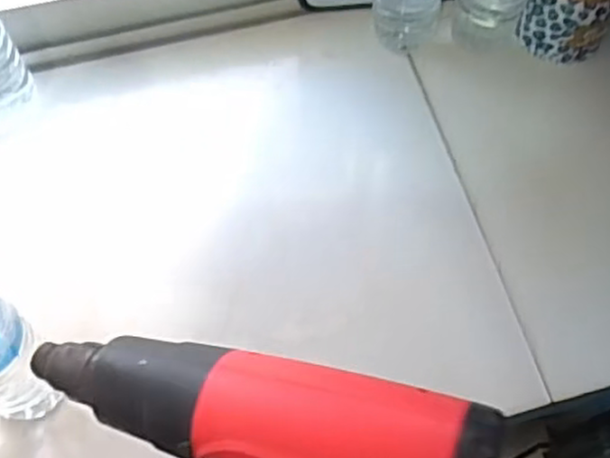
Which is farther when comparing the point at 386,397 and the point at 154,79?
the point at 154,79

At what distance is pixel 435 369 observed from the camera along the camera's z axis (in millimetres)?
550

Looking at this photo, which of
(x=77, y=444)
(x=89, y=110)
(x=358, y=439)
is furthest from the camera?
(x=89, y=110)

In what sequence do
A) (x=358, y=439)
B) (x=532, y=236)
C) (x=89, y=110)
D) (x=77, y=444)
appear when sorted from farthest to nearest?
1. (x=89, y=110)
2. (x=532, y=236)
3. (x=77, y=444)
4. (x=358, y=439)

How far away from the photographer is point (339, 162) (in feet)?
2.068

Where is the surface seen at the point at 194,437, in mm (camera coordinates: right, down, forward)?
(-56, 107, 361)

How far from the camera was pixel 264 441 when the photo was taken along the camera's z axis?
34.4 centimetres

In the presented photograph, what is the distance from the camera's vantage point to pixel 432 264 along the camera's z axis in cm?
58.1

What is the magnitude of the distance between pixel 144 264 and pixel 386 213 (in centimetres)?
21.1

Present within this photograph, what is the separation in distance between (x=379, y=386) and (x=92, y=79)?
17.55 inches

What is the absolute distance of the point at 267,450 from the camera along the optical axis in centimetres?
34.4

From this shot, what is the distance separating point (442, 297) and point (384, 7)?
0.887 ft

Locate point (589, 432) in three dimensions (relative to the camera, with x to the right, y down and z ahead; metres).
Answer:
(0.452, 0.322, 1.092)

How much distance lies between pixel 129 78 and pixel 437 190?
0.998 ft

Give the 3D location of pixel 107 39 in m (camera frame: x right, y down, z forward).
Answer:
(-0.182, -0.175, 0.667)

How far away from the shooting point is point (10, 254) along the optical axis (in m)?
0.593

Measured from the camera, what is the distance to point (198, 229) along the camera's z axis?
0.622m

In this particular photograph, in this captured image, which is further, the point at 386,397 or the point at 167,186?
the point at 167,186

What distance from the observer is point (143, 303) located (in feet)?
1.930

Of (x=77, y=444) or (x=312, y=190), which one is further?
(x=312, y=190)

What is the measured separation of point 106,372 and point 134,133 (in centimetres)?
31.4

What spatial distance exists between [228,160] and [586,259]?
324 millimetres

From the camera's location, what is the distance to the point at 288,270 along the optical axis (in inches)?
23.47
